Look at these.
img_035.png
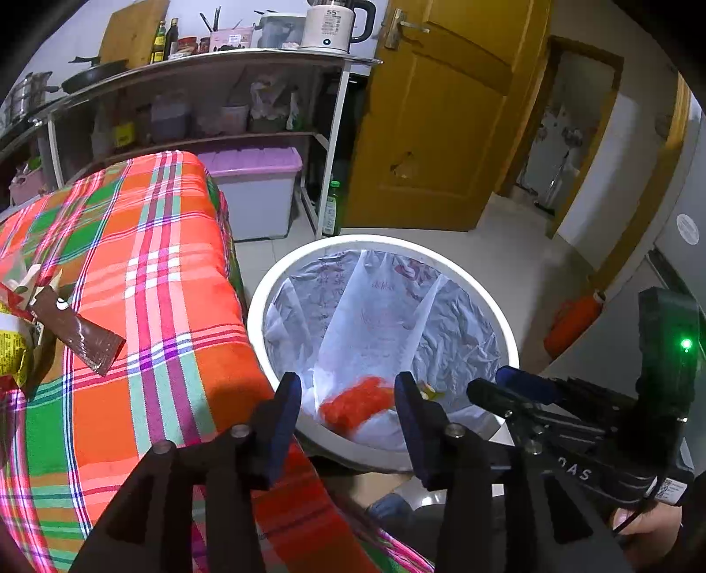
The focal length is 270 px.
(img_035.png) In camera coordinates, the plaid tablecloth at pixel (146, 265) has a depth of 0.150 meters.
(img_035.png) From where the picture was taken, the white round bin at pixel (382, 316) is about 0.361 meters away.
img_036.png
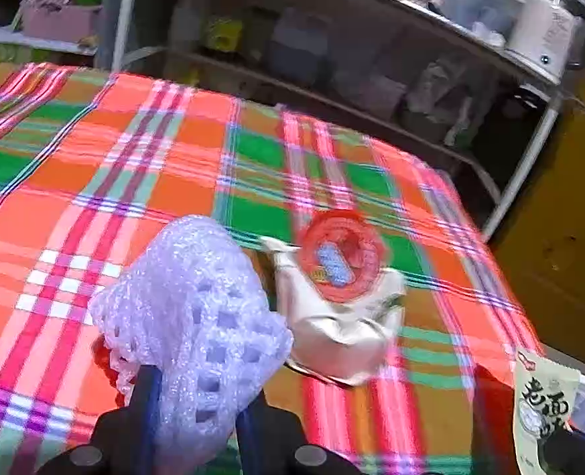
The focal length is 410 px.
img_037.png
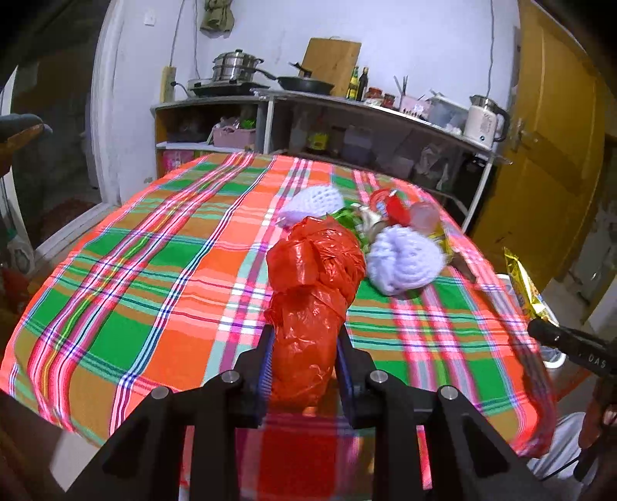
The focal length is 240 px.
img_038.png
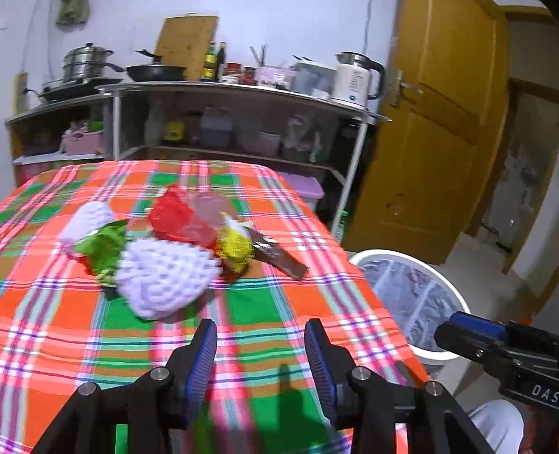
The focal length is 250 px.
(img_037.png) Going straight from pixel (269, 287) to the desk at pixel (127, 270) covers 0.142 meters.
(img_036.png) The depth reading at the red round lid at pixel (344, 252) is 0.207 meters.
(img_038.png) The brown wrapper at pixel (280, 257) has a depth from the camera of 0.265 meters.
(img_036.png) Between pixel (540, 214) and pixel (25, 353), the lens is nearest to pixel (25, 353).
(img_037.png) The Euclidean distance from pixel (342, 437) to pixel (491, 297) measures 0.266 meters.
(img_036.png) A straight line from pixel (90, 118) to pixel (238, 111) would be 0.153 meters long.
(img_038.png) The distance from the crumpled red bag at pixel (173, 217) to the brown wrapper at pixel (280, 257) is 0.116 meters.
